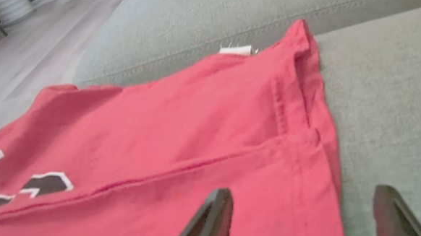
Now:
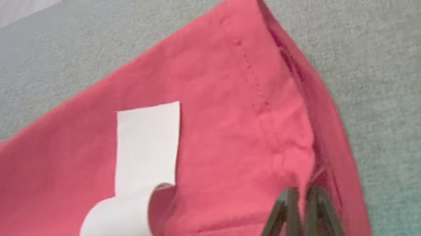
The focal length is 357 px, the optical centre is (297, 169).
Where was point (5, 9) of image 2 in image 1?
[10, 109]
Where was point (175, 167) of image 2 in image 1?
out of view
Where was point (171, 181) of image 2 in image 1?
out of view
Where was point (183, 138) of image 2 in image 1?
moved
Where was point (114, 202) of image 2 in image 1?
out of view
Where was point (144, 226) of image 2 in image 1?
out of view
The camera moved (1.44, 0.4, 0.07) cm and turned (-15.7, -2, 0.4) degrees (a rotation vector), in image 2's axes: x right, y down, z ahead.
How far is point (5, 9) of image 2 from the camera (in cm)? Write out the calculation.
Same point in image 1: (10, 109)
Lens distortion: too large to triangulate
Estimated depth ≈ 134.4 cm
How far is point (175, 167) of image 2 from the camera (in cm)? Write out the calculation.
Same point in image 1: out of view, so can't triangulate
Estimated depth ≈ 12.6 cm
